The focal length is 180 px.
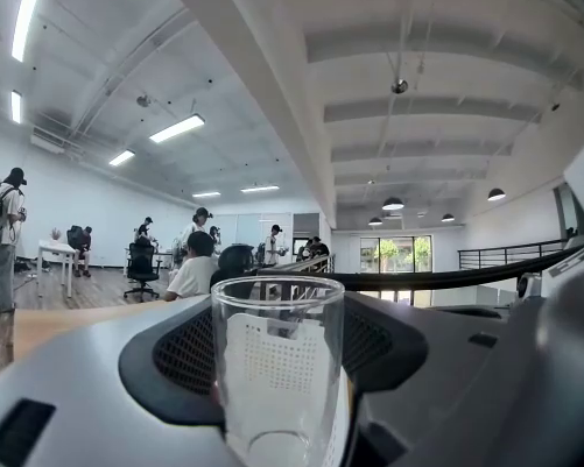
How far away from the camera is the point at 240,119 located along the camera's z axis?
2.99m

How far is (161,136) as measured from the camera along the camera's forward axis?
212.5cm

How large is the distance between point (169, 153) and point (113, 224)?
2.70 metres

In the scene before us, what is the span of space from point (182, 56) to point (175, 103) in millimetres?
1080

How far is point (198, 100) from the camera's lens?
235.3 centimetres

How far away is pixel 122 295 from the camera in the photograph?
2.41m

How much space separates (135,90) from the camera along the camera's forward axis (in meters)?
1.74

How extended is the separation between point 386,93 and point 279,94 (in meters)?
2.70

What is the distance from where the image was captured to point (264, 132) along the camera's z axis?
348.1cm

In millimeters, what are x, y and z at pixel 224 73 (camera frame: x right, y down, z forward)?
(-980, -2388, 1890)

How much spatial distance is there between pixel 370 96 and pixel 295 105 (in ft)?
7.53

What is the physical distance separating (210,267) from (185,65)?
112.56 inches

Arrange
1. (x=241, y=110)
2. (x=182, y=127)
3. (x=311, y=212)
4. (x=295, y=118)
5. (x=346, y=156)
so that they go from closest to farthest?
(x=295, y=118)
(x=182, y=127)
(x=241, y=110)
(x=346, y=156)
(x=311, y=212)

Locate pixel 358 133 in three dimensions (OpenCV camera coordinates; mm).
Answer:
(1570, -2243, 3552)

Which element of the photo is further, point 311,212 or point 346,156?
point 311,212

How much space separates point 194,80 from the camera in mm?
1911

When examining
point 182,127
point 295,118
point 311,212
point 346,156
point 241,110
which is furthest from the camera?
point 311,212

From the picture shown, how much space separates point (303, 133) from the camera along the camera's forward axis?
4.961 ft

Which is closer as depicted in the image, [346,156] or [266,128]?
[266,128]

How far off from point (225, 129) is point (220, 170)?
2.16m

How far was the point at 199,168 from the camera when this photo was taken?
5.00m

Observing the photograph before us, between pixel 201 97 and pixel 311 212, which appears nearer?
pixel 201 97

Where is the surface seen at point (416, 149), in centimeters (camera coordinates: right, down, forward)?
(330.8, -206.5, 382.1)
